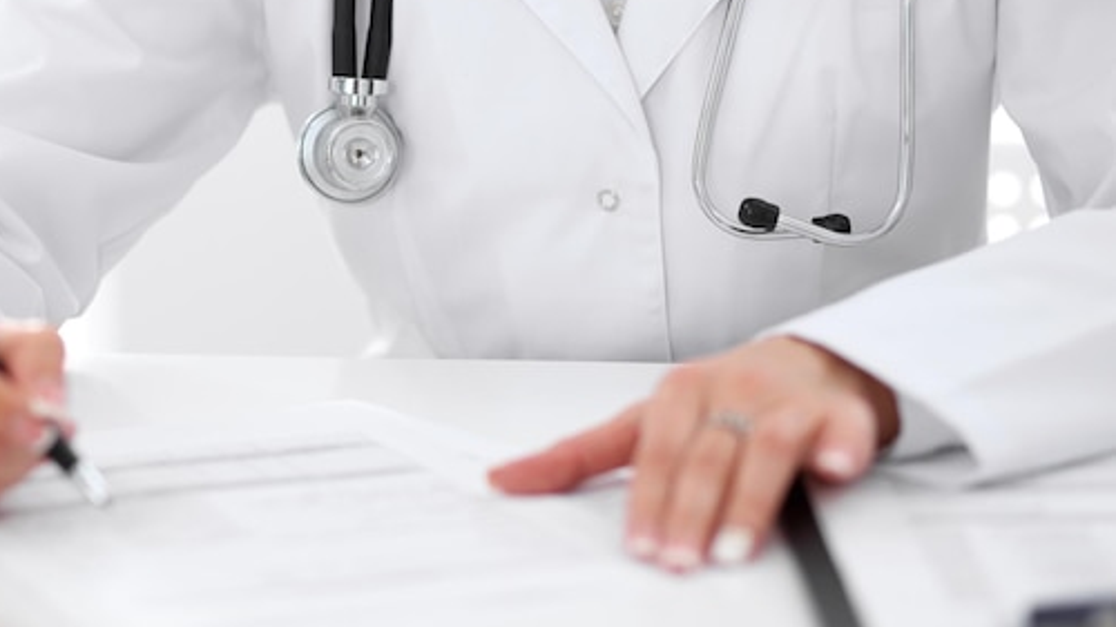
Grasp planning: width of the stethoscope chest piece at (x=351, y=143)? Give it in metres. I'd say 0.04 m.
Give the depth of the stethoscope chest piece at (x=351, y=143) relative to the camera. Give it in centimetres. The camera is 126 cm from the stethoscope chest piece at (x=351, y=143).
